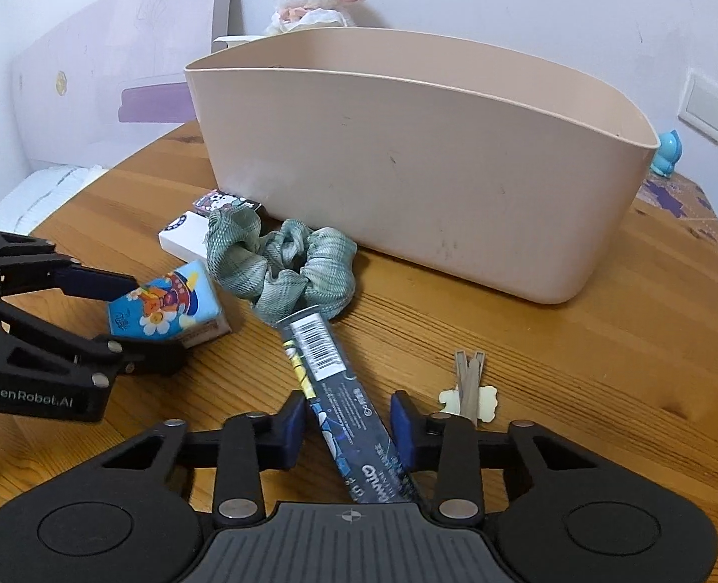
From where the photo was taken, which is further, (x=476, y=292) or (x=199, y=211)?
(x=199, y=211)

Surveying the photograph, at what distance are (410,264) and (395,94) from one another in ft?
0.378

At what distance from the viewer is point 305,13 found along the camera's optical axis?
0.435 m

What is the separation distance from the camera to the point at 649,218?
301mm

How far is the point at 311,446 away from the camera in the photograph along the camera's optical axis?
15.6 cm

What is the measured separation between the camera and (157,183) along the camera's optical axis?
32.8 cm

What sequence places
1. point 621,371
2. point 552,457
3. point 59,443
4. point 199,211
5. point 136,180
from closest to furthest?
point 552,457 → point 59,443 → point 621,371 → point 199,211 → point 136,180

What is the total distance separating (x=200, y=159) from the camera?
358 millimetres

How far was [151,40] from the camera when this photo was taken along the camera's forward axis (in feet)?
1.964

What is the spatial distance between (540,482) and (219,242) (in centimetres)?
16.4

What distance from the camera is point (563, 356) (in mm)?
189

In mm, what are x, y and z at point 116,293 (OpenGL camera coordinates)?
(-146, 1, -193)

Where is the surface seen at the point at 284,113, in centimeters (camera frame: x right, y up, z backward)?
(-3.9, 9.5, -18.1)

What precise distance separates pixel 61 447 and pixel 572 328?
0.306 meters

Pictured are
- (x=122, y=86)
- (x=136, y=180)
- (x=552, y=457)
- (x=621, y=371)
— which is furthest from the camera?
(x=122, y=86)

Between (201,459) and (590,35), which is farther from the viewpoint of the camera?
(590,35)

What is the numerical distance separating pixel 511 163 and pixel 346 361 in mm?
111

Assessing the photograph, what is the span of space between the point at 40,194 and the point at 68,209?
107.0 centimetres

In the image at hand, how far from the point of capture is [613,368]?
18.2 centimetres

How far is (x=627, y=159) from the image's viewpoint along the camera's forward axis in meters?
0.123

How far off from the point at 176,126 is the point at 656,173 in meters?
0.898

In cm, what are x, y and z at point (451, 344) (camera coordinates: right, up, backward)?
(5.0, -2.8, -19.6)

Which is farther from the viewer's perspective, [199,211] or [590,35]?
[590,35]
